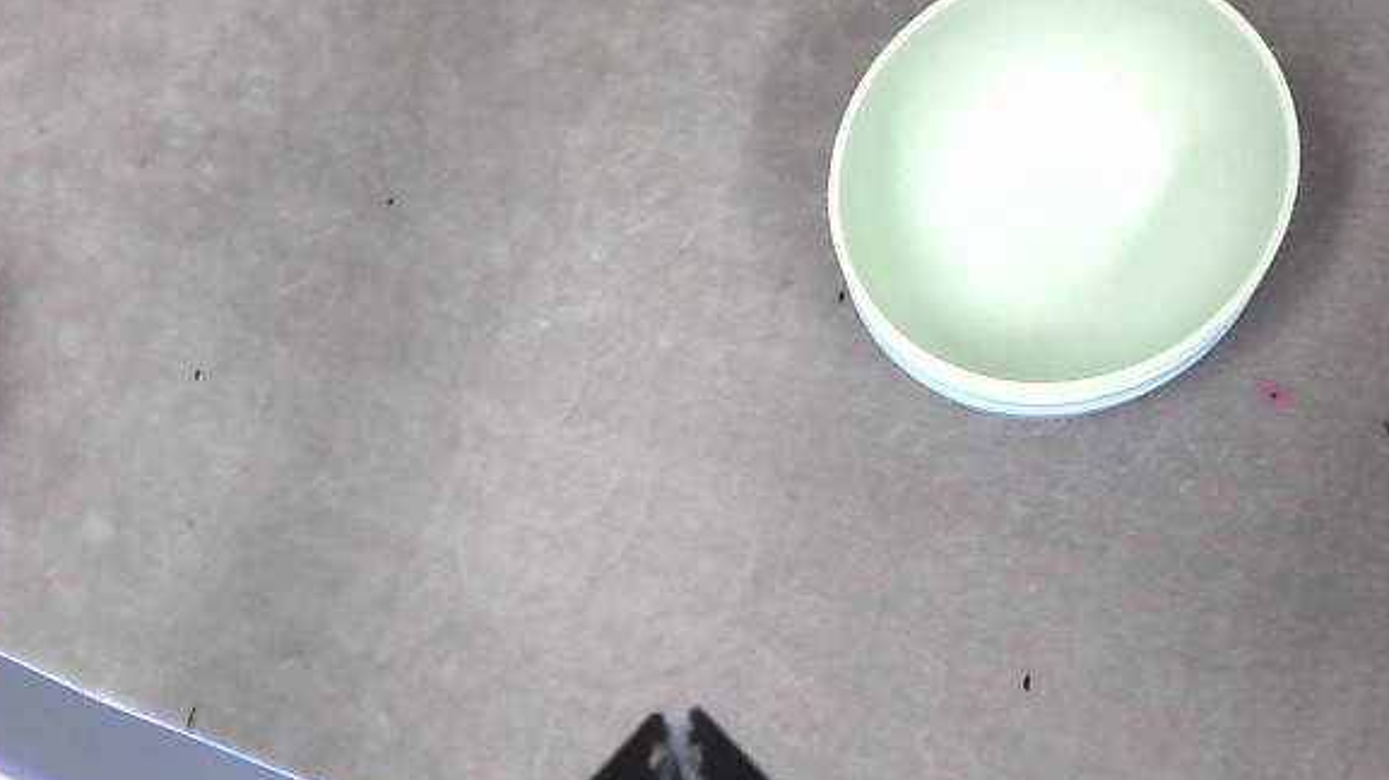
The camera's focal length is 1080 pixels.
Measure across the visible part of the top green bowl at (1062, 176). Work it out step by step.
Real size ≈ 14.2 cm
Edges: (829, 187), (1298, 187)
Size in the image = 1298 - 829 = 469 px
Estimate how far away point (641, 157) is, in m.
0.465
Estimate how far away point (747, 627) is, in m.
0.417
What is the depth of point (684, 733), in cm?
12.6
